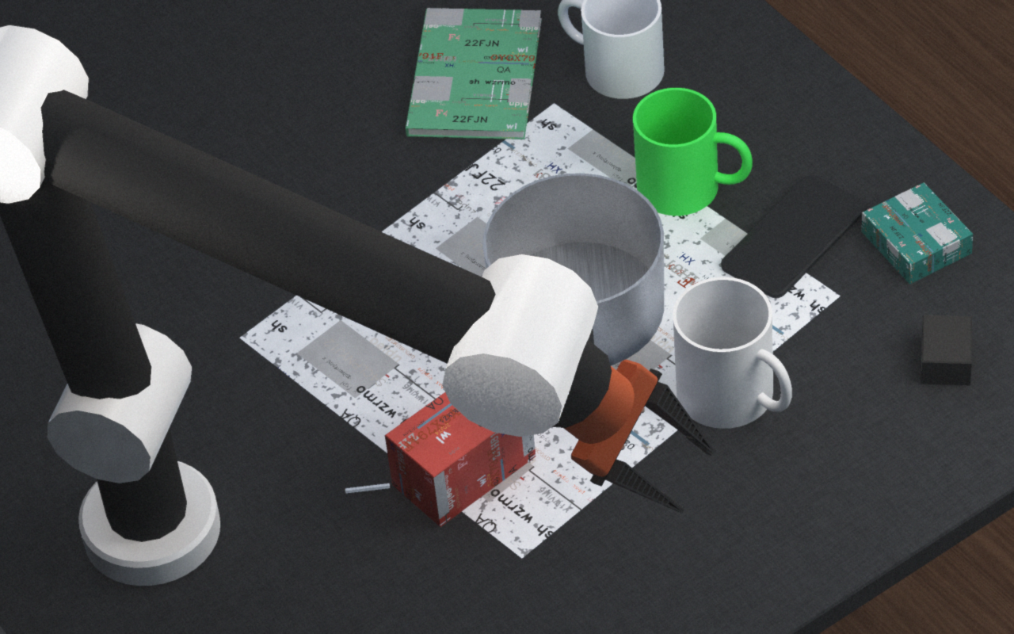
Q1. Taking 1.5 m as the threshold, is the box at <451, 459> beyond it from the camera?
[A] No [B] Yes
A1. B

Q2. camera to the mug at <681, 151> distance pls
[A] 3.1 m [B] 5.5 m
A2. A

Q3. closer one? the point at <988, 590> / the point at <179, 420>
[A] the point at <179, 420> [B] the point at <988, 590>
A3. A

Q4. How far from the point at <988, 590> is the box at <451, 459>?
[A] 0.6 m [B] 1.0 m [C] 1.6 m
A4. B

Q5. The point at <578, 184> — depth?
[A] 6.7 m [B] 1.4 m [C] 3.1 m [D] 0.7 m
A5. C

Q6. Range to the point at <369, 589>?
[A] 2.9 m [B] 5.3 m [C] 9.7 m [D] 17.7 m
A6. A

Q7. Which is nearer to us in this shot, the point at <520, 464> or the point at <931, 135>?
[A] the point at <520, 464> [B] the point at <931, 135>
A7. A

